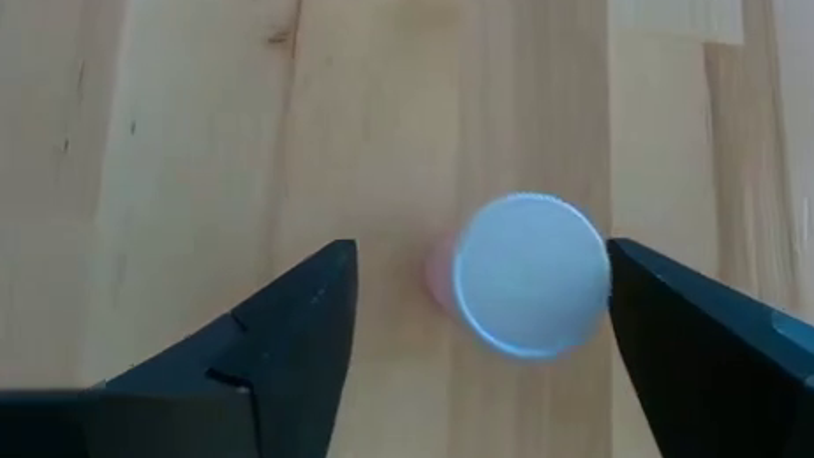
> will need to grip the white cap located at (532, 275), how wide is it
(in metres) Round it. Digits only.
0.03
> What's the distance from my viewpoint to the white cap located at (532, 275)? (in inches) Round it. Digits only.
4
